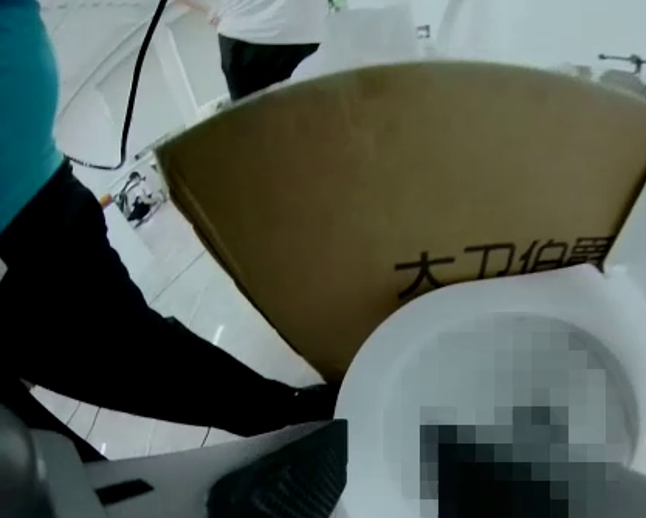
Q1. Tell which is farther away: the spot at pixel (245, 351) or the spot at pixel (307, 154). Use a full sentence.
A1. Between the spot at pixel (245, 351) and the spot at pixel (307, 154), the more distant from the lens is the spot at pixel (245, 351).

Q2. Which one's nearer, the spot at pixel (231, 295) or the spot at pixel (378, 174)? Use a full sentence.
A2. The spot at pixel (231, 295) and the spot at pixel (378, 174) differ in depth, and the closer of them is the spot at pixel (378, 174).

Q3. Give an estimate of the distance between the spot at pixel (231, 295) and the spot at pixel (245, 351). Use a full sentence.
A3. The spot at pixel (231, 295) and the spot at pixel (245, 351) are 33.9 centimetres apart.

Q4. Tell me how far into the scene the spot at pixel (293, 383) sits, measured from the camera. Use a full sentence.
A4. In this image, the depth of the spot at pixel (293, 383) is roughly 66.7 centimetres.

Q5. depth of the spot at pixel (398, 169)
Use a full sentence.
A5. The distance from the camera to the spot at pixel (398, 169) is 21.0 centimetres.

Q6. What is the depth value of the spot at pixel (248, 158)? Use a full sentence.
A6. The depth of the spot at pixel (248, 158) is 22.5 centimetres.

